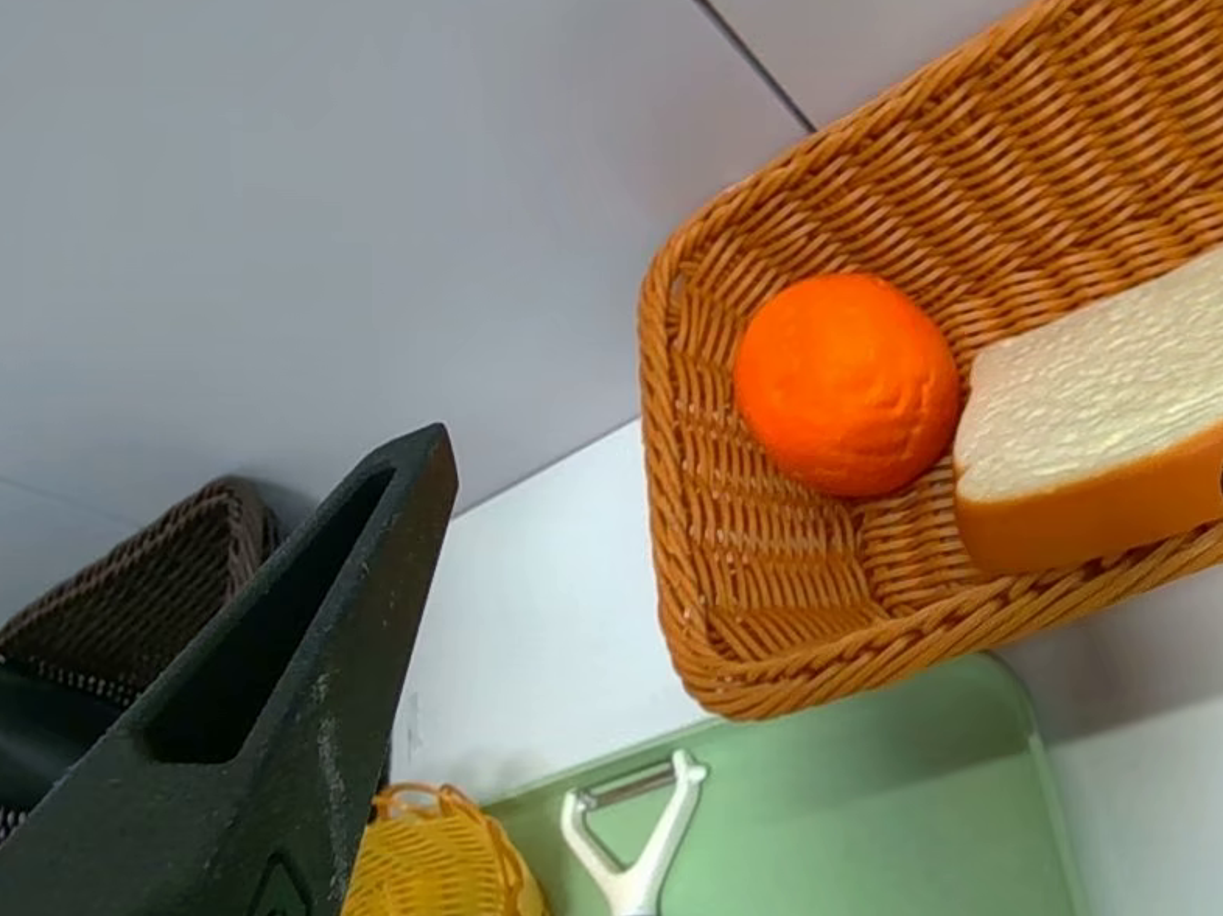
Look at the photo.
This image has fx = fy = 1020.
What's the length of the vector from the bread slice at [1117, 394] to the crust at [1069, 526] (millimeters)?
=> 44 mm
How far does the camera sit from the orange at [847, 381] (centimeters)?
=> 32.2 cm
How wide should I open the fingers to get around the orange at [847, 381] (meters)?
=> 0.068 m
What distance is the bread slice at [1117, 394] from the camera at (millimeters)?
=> 258 mm
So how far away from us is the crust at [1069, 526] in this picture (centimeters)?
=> 23.7 cm
